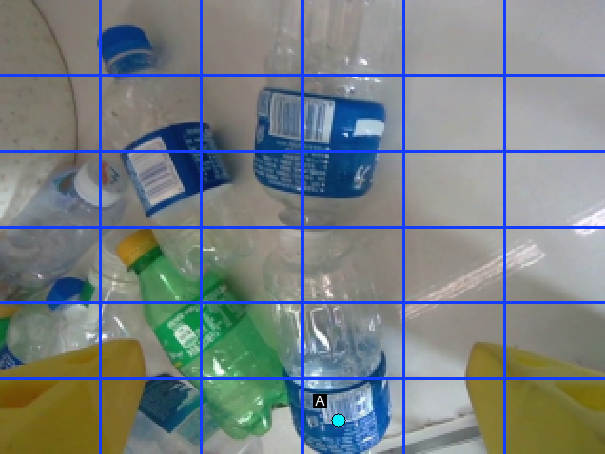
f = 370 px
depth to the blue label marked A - 20.4 cm
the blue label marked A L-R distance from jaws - right: 1.9 cm
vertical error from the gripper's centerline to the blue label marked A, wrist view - down: 11.5 cm
